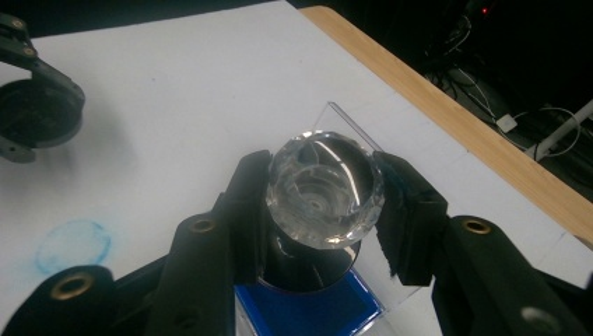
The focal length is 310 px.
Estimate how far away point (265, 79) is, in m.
0.388
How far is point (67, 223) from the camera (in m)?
0.237
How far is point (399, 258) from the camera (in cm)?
8.4
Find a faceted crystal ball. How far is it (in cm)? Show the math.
Pixel: (326, 154)
Endpoints: (283, 230), (365, 149)
Apparent size = √((365 − 283)² + (230 − 149)²) = 115 px
Actual size ≈ 3.6 cm
Distance from the camera = focal length × actual size / apparent size = 310 × 3.6 / 115 = 9.7 cm
